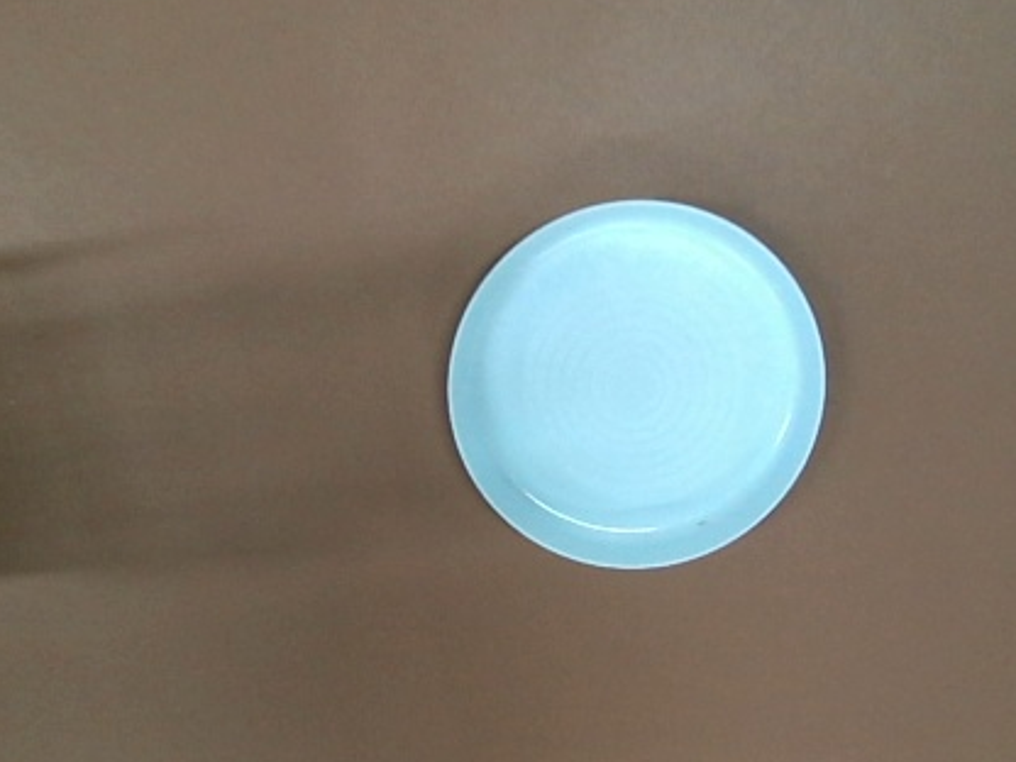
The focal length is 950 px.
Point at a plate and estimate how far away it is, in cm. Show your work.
Pixel: (638, 360)
Opposite edges: (448, 384), (824, 384)
Size in the image = 824 - 448 = 376 px
Actual size: about 18.7 cm
Depth = focal length * actual size / size in the image = 950 * 18.7 / 376 = 47.2 cm
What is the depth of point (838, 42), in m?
0.43
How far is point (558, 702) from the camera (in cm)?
53.9
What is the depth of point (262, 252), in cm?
46.9
